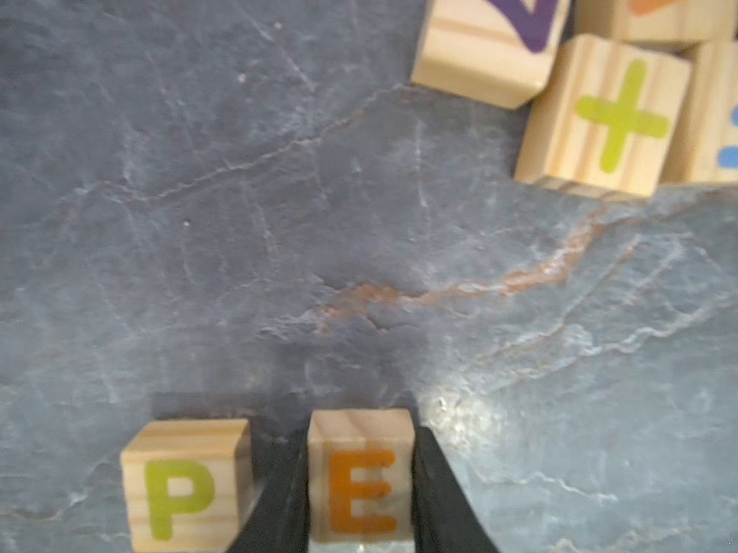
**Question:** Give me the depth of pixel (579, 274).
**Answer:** 9.6 cm

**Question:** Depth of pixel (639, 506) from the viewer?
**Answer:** 11.2 cm

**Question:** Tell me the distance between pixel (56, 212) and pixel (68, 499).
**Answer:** 8.4 cm

